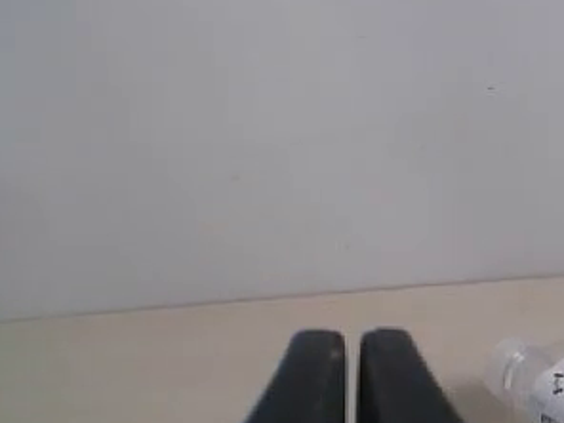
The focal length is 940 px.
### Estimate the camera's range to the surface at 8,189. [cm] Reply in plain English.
Depth: 84.6 cm.

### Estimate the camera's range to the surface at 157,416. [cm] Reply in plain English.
Depth: 74.8 cm.

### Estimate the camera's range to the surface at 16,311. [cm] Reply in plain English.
Depth: 94.2 cm.

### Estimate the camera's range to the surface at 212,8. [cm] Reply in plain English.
Depth: 66.5 cm.

